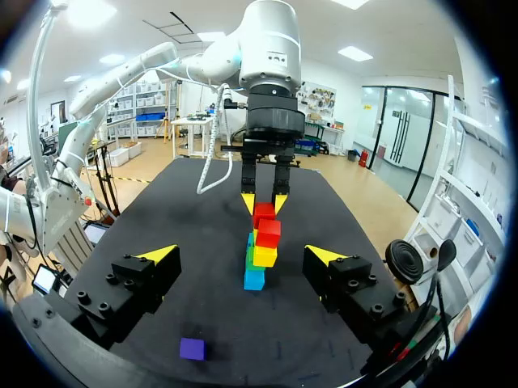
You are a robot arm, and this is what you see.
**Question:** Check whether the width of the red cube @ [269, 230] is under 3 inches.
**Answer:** Yep

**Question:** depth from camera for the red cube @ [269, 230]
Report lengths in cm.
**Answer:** 22.3 centimeters

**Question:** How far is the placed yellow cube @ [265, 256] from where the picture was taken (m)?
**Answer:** 0.225 meters

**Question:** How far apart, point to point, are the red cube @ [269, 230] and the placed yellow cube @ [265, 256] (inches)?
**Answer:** 1.5 inches

